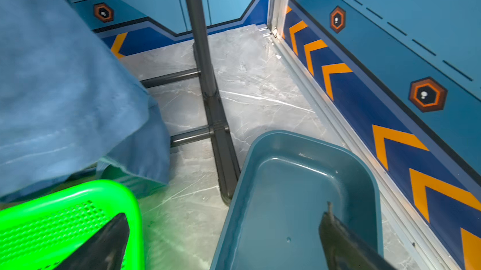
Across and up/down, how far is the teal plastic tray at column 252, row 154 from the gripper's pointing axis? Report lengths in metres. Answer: right by 0.039, down by 0.089
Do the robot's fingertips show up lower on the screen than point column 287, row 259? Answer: no
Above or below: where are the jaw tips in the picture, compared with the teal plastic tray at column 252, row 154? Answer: below
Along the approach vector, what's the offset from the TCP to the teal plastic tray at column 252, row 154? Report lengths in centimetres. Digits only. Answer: 16.6
